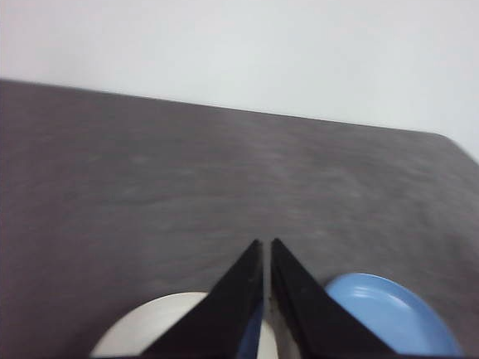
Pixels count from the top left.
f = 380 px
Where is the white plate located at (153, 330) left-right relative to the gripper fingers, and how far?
12.1 cm to the left

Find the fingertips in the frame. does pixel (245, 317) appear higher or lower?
lower

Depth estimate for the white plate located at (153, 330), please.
39.8 cm

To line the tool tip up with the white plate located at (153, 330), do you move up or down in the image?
down

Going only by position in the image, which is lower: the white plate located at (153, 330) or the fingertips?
the white plate located at (153, 330)

